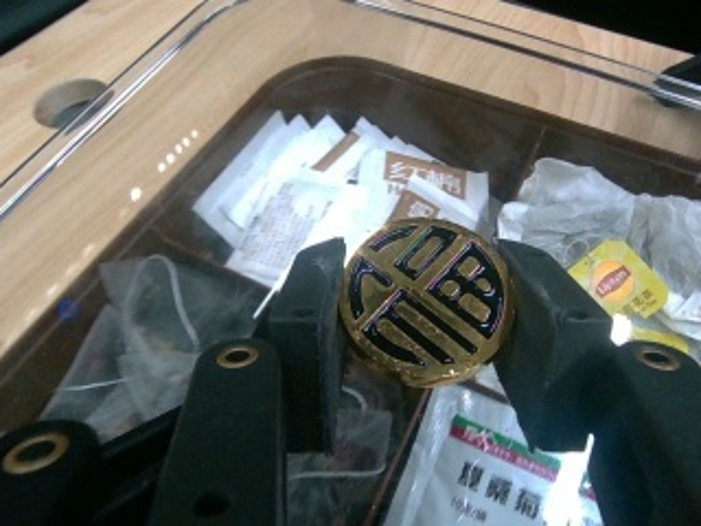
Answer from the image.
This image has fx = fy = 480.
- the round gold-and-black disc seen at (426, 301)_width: 0.032 meters.
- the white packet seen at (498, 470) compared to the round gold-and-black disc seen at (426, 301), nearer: The round gold-and-black disc.
